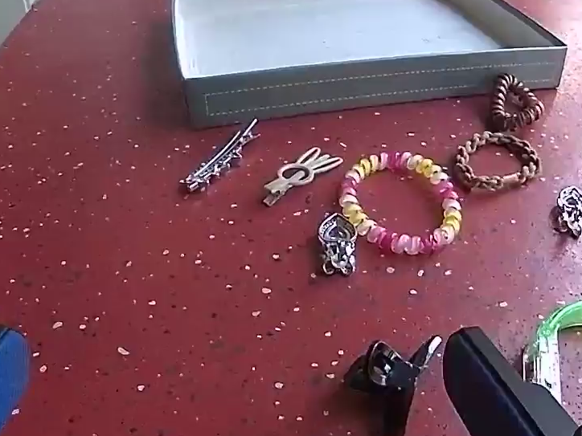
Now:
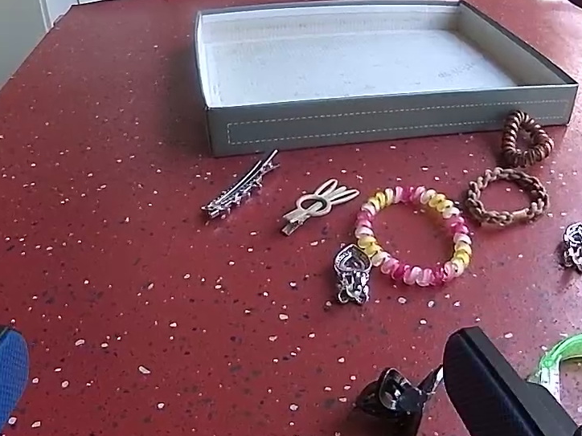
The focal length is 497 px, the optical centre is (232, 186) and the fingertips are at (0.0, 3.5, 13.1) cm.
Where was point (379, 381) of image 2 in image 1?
[368, 355]
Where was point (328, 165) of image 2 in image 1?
[310, 134]
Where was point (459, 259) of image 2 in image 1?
[449, 226]
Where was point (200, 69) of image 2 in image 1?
[178, 42]
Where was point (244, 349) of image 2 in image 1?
[226, 326]
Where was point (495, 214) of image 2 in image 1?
[485, 179]
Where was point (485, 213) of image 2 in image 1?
[474, 178]
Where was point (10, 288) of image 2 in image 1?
out of view
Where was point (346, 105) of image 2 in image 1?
[327, 71]
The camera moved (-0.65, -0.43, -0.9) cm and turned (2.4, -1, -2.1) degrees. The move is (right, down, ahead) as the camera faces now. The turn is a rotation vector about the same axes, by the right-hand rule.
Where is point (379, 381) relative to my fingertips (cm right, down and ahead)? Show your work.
In image 1: (368, 355)
Lens distortion: too large to triangulate
Estimated depth ~ 17.1 cm
Right of the camera ~ 5.5 cm
Down from the camera ~ 7.3 cm
From the fingertips = (right, down, depth) - fingertips = (5.5, 7.3, 17.1) - (0.0, 3.5, 13.1) = (5.5, 3.8, 4.0) cm
Between the fingers? no
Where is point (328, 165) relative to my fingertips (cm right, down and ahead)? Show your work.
In image 1: (310, 134)
Lens distortion: small
Without the rotation = (310, 134) rotated by (-2.4, 1, 2.1) degrees = (320, 158)
Parallax in x = 320 - 328 = -8 px, too small to triangulate
Estimated depth ~ 31.0 cm
Right of the camera = (x - centre x) * depth / focal length = (328 - 232) * 31.0 / 497 = 6.0 cm
Down from the camera = (y - centre y) * depth / focal length = (165 - 186) * 31.0 / 497 = -1.3 cm
From the fingertips = (right, down, depth) - fingertips = (6.0, -1.3, 31.0) - (0.0, 3.5, 13.1) = (6.0, -4.8, 17.9) cm
Between the fingers? no
